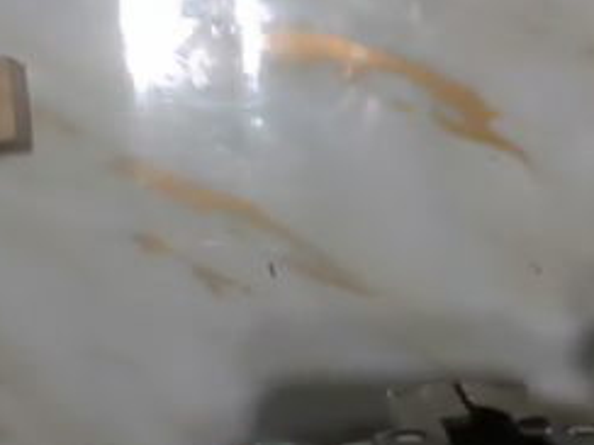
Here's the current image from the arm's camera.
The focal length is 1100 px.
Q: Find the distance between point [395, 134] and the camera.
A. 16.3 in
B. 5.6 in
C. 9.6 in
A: A. 16.3 in
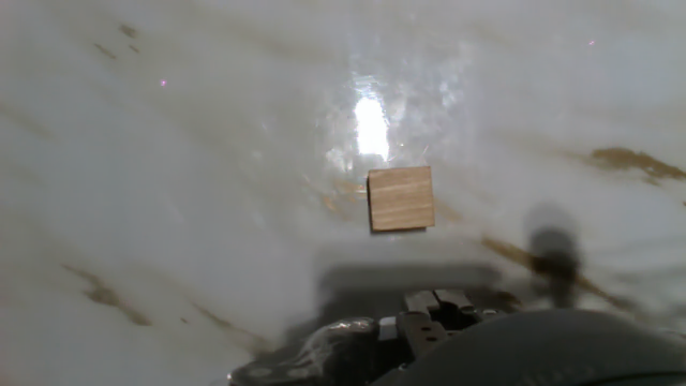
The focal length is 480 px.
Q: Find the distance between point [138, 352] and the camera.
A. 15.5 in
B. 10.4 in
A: B. 10.4 in
